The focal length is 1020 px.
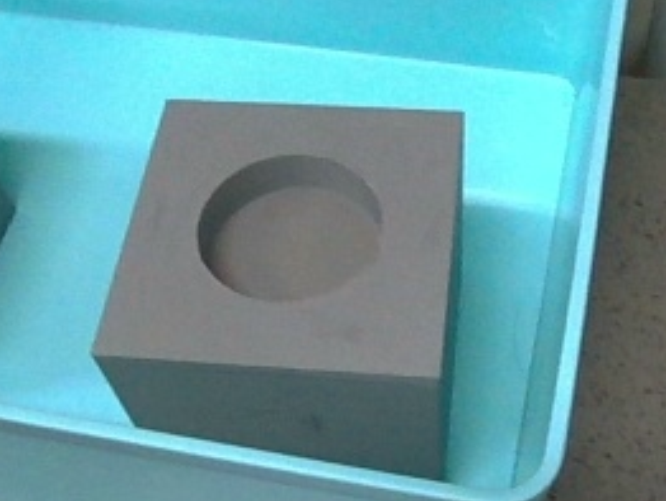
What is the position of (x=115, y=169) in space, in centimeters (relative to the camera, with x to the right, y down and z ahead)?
(-8.4, -3.1, 40.7)

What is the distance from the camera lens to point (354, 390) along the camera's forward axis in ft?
0.84

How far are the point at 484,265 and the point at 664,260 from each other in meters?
0.07

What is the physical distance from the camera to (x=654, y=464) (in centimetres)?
31.3

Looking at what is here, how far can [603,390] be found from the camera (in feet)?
1.09

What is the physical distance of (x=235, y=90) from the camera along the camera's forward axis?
427 millimetres

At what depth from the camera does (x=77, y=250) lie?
384 millimetres

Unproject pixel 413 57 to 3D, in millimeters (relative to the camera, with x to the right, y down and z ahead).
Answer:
(34, -79, 427)

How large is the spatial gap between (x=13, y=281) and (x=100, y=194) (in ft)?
0.16

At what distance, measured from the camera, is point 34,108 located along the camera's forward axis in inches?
16.98

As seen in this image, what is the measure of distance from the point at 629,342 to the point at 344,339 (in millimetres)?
130

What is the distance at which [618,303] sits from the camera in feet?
1.15

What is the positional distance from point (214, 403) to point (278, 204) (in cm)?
6.2

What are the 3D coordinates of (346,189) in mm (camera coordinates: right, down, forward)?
(4, -17, 296)

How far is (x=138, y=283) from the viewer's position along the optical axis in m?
0.27

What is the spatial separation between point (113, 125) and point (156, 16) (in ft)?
0.18

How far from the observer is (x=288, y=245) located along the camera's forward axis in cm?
28.8
